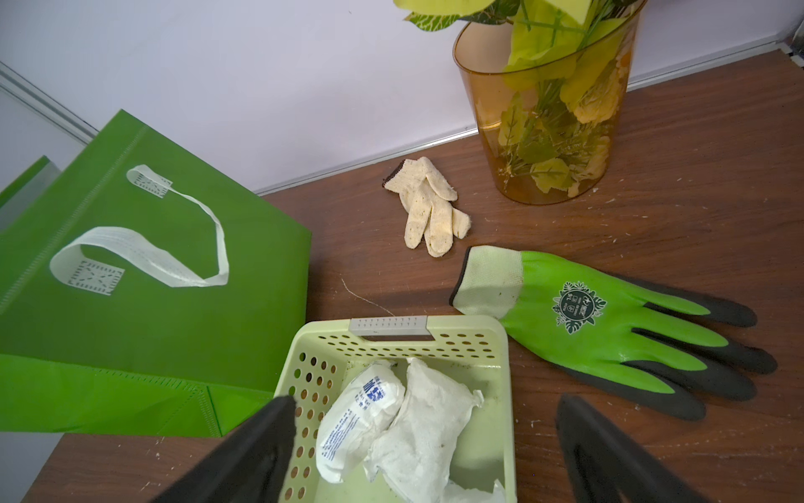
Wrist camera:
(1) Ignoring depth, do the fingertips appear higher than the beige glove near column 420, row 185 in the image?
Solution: Nope.
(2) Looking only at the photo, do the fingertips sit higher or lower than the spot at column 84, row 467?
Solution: Higher.
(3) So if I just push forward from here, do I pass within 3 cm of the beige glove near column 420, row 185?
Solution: Yep.
